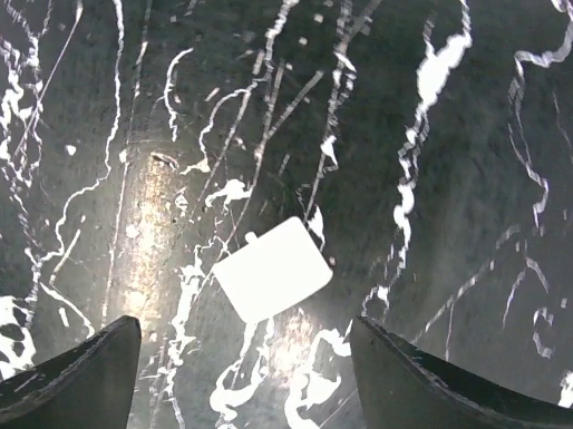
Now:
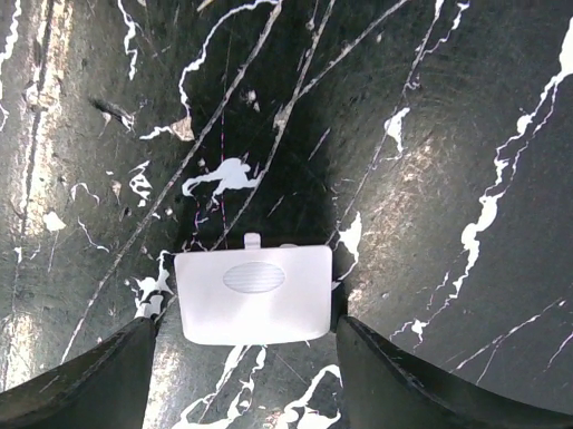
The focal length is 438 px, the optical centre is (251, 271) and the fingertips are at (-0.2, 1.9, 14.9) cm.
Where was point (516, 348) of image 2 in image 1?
[469, 308]
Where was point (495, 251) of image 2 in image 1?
[423, 226]
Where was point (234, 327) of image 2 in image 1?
[253, 304]
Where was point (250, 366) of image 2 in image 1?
[263, 334]
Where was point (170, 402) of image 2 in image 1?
[208, 371]
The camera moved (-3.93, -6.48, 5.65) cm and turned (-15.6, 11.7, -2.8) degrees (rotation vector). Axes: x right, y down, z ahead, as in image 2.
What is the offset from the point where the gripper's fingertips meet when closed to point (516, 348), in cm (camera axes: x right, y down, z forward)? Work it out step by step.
In image 1: (469, 308)
Lens distortion: small
With the camera's turn undone = (469, 308) rotated by (15.6, -11.7, 2.8) degrees = (369, 197)
Parallax in y = 197 - 348 = -151 px
Pixels from centre = 197 - 271 = -74 px
Depth = (focal length × move down - pixels from centre × move ahead) / parallax = (438 × (-6.48) - (-74) × 5.65) / (-151) = (-2838.24 - (-418.1)) / (-151) = -2420.14 / (-151) = 16.0 cm
Right of the camera = (x - centre x) × depth / focal length = (516 - 251) × 16.0 / 438 = 9.7 cm
Down from the camera = (y - centre y) × depth / focal length = (348 - 271) × 16.0 / 438 = 2.8 cm
From the fingertips = (right, down, depth) - fingertips = (9.7, 2.8, 16.0) - (-0.2, 1.9, 14.9) = (9.9, 0.9, 1.1) cm
Between the fingers? no
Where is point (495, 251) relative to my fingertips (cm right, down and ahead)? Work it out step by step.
In image 1: (423, 226)
Lens distortion: small
With the camera's turn undone = (423, 226) rotated by (15.6, -11.7, 2.8) degrees = (338, 112)
Parallax in x = 338 - 495 = -157 px
Pixels from centre = 338 - 251 = 87 px
Depth = (focal length × move right - pixels from centre × move ahead) / parallax = (438 × (-3.93) - 87 × 5.65) / (-157) = (-1721.34 - 491.55) / (-157) = -2212.89 / (-157) = 14.1 cm
Right of the camera = (x - centre x) × depth / focal length = (495 - 251) × 14.1 / 438 = 7.9 cm
Down from the camera = (y - centre y) × depth / focal length = (251 - 271) × 14.1 / 438 = -0.6 cm
From the fingertips = (right, down, depth) - fingertips = (7.9, -0.6, 14.1) - (-0.2, 1.9, 14.9) = (8.1, -2.5, -0.8) cm
Between the fingers? no
